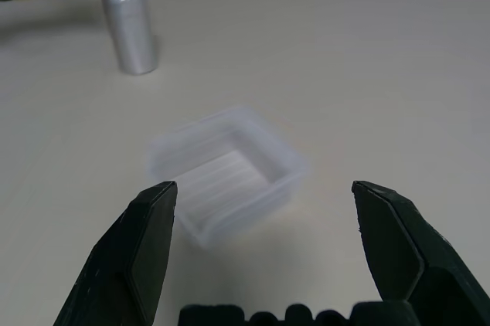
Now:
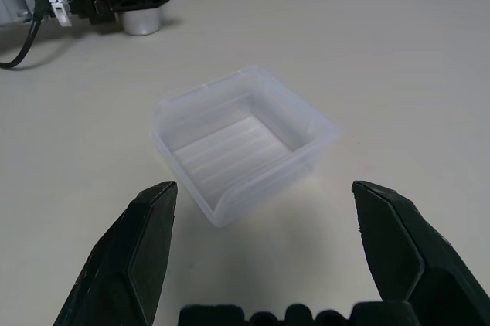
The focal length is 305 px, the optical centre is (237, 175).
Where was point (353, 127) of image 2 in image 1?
[326, 162]
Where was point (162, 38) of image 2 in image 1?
[155, 77]
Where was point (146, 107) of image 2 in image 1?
[140, 140]
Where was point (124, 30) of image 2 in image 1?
[121, 68]
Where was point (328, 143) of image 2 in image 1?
[303, 175]
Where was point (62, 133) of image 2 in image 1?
[61, 162]
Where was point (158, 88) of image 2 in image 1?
[151, 123]
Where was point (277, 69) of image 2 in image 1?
[259, 109]
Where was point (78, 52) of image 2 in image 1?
[76, 88]
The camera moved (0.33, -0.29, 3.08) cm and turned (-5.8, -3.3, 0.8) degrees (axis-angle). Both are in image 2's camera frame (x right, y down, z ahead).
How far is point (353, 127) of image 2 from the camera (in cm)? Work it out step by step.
Same point in image 1: (326, 162)
Lens distortion: small
With the camera's turn undone = (326, 162) rotated by (5.8, 3.3, -0.8) degrees = (346, 129)
Shift in x = 346 - 353 = -7 px, too small to triangulate
Depth by eye ≈ 29.3 cm
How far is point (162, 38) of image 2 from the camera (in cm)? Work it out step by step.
Same point in image 1: (155, 77)
Lens distortion: small
With the camera's turn undone = (155, 77) rotated by (5.8, 3.3, -0.8) degrees = (169, 44)
Shift in x = 169 - 162 = 7 px, too small to triangulate
Depth by eye ≈ 41.3 cm
